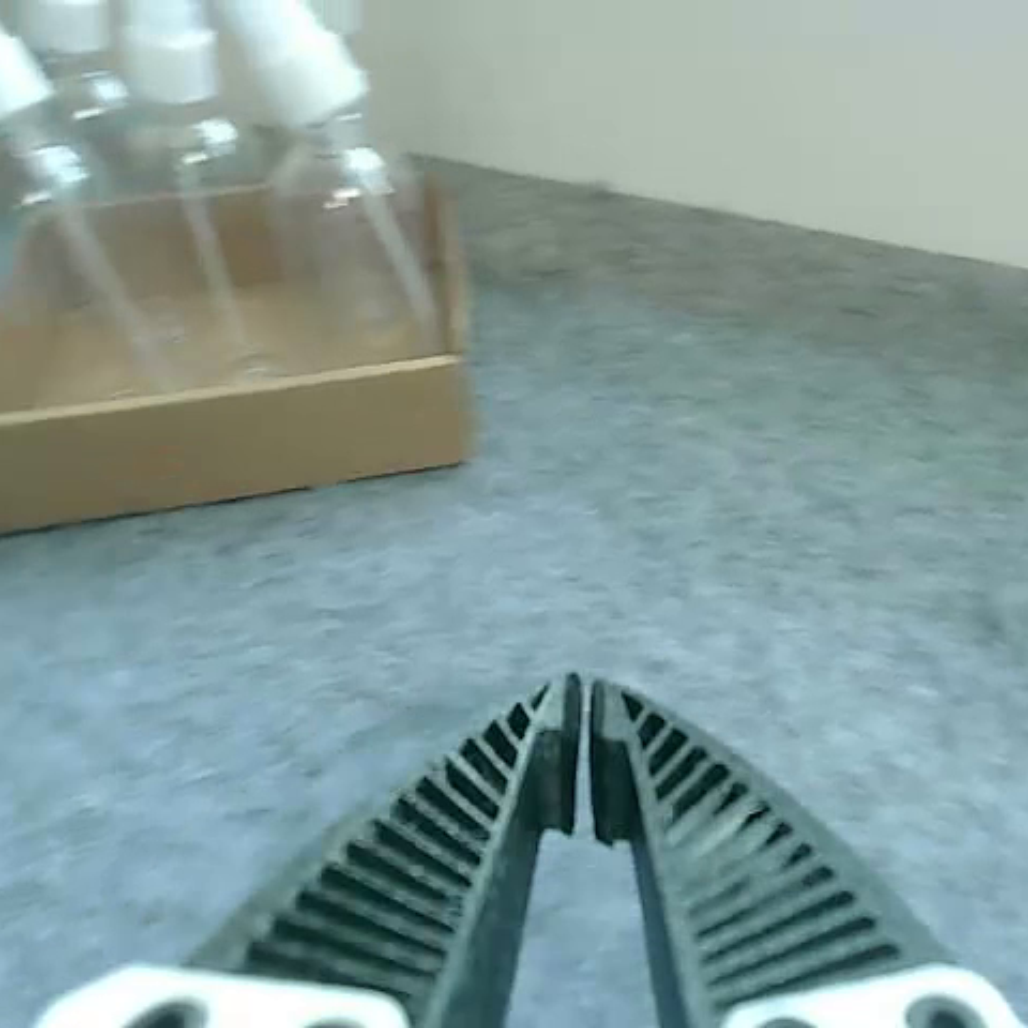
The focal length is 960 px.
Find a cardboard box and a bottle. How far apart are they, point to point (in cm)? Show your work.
Cardboard box: at (41, 448), depth ~ 27.7 cm
Bottle: at (345, 204), depth ~ 27.6 cm
Gap across the image ~ 11.2 cm
Depth gap = 27.7 - 27.6 = 0.1 cm
Total distance = sqrt(gap across the image**2 + depth gap**2) = sqrt(11.2**2 + 0.1**2) = 11.2 cm
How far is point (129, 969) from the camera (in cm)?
19.7
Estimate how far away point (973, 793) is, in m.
0.228
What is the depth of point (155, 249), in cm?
38.5
